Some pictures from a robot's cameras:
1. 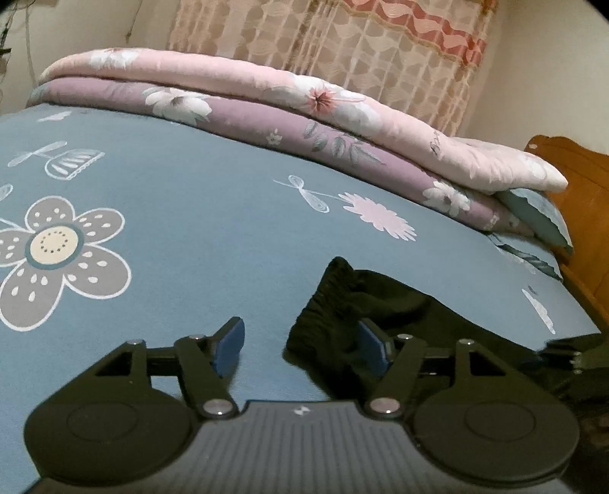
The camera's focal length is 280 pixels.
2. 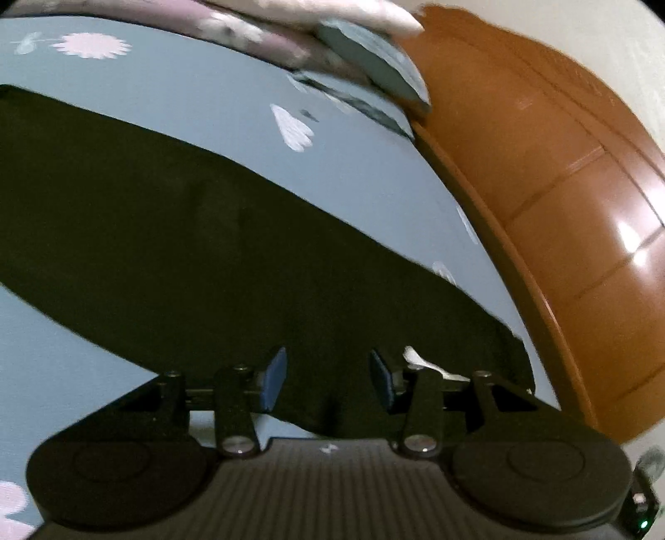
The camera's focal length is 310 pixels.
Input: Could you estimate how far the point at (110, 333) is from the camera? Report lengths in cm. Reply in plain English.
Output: Seen from the camera, the point at (110, 333) lies at a depth of 15.0 cm.
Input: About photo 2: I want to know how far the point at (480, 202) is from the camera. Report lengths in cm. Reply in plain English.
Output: Along the camera's viewing axis, the point at (480, 202) is 71.4 cm out.
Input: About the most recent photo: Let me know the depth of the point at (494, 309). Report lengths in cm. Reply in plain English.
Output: The point at (494, 309) appears at a camera distance of 52.2 cm.
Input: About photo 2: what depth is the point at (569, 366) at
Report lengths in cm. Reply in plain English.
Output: From the look of it, the point at (569, 366) is 48.5 cm from the camera.
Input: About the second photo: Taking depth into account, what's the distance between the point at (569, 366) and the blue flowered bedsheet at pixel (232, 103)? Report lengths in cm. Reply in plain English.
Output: The distance separating the point at (569, 366) and the blue flowered bedsheet at pixel (232, 103) is roughly 79.9 cm.
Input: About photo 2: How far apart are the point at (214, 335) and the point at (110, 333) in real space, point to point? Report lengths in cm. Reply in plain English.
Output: The direct distance between the point at (214, 335) and the point at (110, 333) works out to 6.9 cm.
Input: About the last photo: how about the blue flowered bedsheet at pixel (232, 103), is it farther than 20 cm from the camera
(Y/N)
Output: Y.
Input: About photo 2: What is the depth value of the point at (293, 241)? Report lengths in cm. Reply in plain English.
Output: The range from the camera to the point at (293, 241) is 28.6 cm.
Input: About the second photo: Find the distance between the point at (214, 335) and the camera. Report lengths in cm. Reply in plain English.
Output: The distance between the lens and the point at (214, 335) is 19.1 cm.
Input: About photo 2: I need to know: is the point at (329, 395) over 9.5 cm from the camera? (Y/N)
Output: Y.
